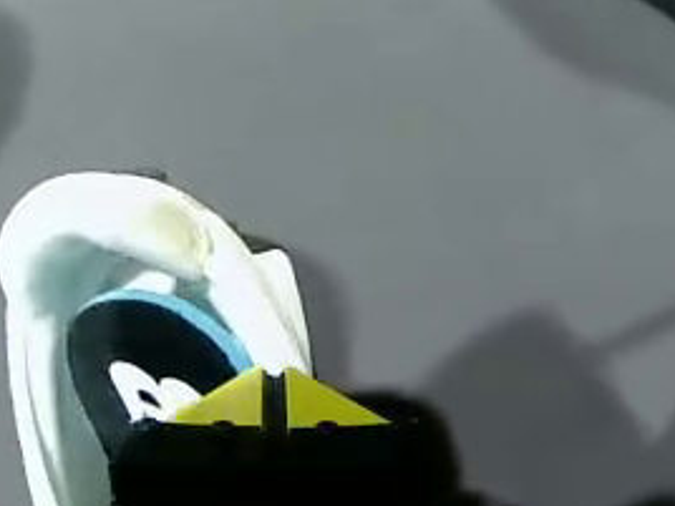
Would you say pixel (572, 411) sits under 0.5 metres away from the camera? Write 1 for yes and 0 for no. 1
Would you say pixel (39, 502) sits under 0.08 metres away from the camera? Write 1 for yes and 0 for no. 0
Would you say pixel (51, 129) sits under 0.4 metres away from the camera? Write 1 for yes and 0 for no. 1
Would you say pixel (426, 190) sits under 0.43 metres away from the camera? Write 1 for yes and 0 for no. 1
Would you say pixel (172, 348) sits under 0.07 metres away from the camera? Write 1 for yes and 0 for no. 0
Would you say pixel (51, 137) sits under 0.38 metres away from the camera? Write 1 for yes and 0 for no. 1
